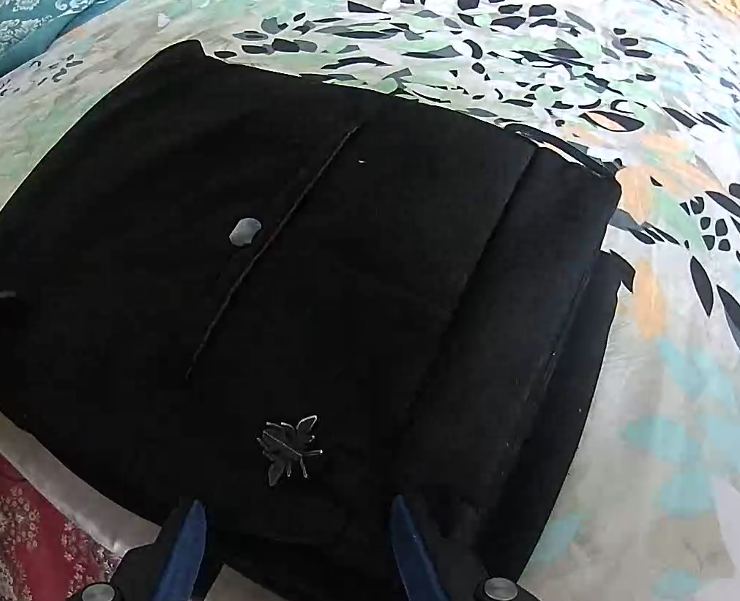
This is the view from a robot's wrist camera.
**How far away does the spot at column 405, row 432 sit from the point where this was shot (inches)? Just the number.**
5.4

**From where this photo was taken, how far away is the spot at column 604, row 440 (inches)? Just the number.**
6.0

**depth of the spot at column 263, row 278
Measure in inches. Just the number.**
6.6

